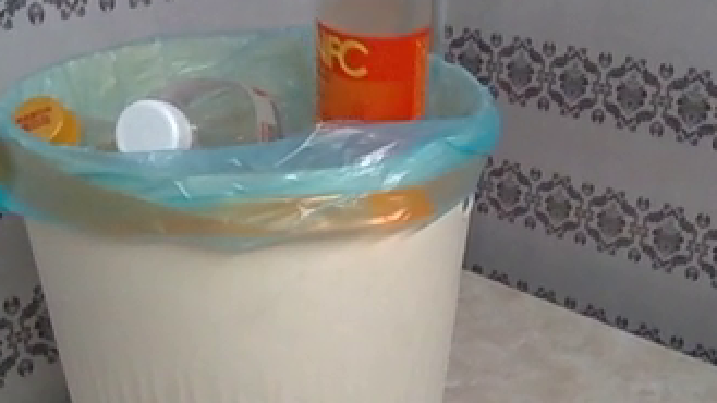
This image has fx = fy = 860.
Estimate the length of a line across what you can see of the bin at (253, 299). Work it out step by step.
Actual size ≈ 22.8 cm
Edges: (66, 374), (466, 238)
Size in pixels = √((466 − 66)² + (374 − 238)²) = 422 px
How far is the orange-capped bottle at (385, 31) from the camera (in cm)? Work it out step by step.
Actual size ≈ 5.3 cm
Edges: (319, 31), (430, 31)
Size in pixels = 430 − 319 = 111 px
Distance from the camera = focal length × actual size / size in pixels = 860 × 5.3 / 111 = 41.1 cm
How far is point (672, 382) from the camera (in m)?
0.744
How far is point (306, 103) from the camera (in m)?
0.598
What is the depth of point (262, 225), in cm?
37.0
